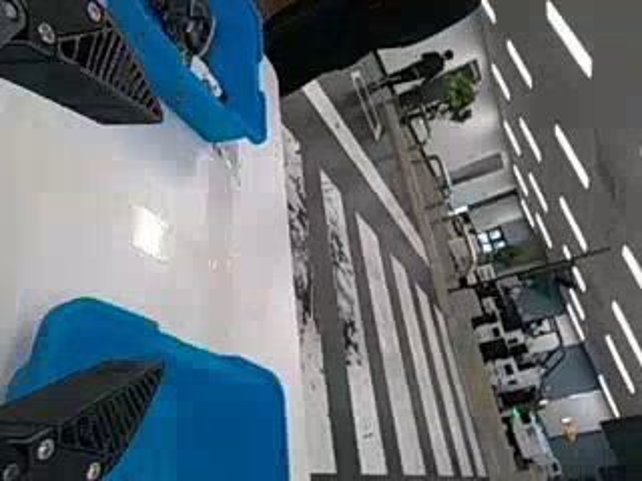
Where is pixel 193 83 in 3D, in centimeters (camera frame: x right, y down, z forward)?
(-14.3, -17.8, 48.8)

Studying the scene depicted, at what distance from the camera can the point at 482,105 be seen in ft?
28.091

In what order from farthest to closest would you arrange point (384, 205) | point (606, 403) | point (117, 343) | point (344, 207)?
1. point (606, 403)
2. point (384, 205)
3. point (344, 207)
4. point (117, 343)

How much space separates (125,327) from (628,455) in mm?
1530

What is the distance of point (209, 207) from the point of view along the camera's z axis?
55.1cm

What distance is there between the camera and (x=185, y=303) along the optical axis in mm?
450

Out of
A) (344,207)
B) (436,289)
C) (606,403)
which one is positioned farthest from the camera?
(606,403)

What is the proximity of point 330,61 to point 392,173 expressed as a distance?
17.579ft

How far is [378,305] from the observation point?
148.31 inches

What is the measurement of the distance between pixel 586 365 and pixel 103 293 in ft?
36.525

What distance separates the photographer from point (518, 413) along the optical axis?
856.1 centimetres

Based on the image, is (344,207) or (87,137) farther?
(344,207)

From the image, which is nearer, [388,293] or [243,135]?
[243,135]

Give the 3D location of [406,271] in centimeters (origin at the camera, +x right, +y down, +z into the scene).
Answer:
(103.1, 37.7, 529.2)

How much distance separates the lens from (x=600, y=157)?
17.869 ft

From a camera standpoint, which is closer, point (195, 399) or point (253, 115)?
point (195, 399)

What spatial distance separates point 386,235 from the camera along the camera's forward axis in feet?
16.191

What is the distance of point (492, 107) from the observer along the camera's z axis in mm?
8556

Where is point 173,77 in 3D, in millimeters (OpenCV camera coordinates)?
(-163, -181, 479)

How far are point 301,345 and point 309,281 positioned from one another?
18.69 inches

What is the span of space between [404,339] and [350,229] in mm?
1249

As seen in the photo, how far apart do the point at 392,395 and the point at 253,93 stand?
3098 mm

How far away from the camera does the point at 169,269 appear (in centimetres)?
44.4
